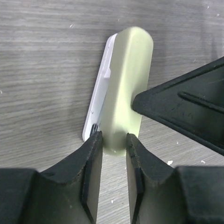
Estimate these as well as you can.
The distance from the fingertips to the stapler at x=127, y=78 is 4.5 centimeters.
